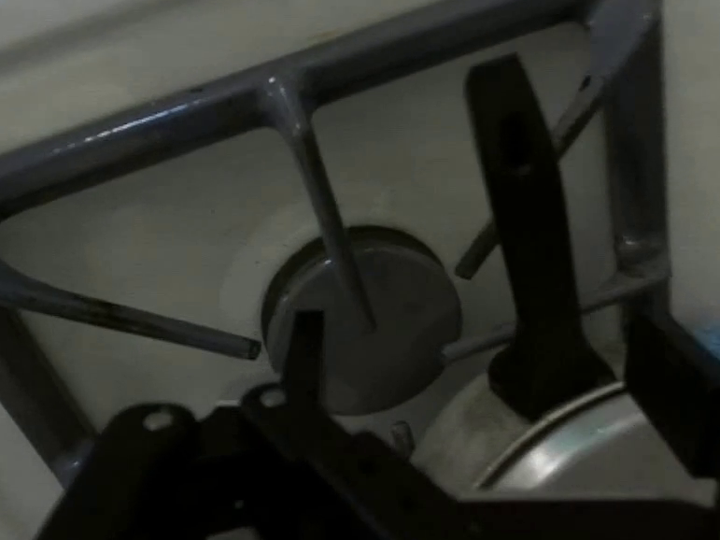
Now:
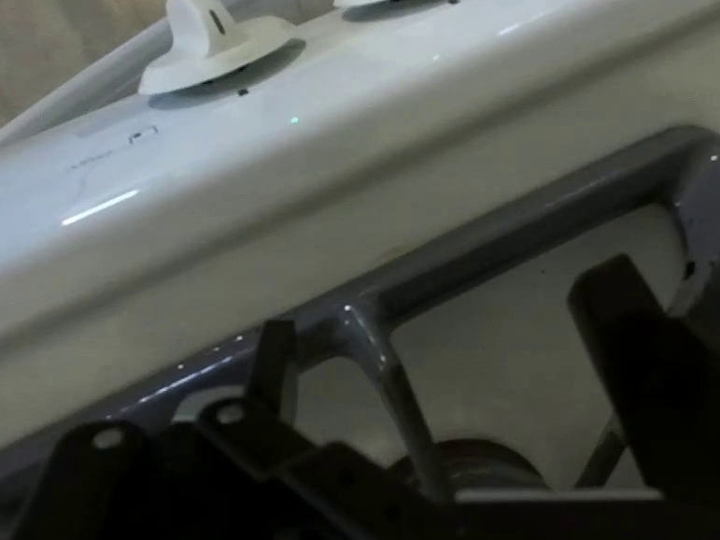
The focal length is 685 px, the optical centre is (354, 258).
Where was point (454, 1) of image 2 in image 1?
out of view
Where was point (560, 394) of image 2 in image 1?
[468, 194]
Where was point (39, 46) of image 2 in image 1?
out of view
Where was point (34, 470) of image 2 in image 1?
out of view
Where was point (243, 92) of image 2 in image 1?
out of view
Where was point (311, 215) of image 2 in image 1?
out of view
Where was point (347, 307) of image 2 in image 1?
[272, 79]
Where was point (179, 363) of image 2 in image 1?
[123, 113]
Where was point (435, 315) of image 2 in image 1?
[361, 105]
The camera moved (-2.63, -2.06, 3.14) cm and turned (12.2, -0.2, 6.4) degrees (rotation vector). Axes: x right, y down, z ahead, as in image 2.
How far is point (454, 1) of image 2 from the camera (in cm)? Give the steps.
In image 1: out of view, so can't triangulate
Depth by eye ≈ 22.2 cm
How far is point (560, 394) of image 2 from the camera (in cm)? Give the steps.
In image 1: (468, 194)
Lens distortion: small
Corrected for the turn = (468, 194) rotated by (-12.2, 0.2, -6.4) degrees = (471, 328)
Disparity in x = 471 - 560 = -89 px
Pixels from centre = 471 - 354 = 117 px
Depth = (focal length · move right - pixels from centre · move ahead) / disparity = (685 · (-2.63) - 117 · 3.14) / (-89) = (-1801.55 - 367.38) / (-89) = -2168.93 / (-89) = 24.4 cm
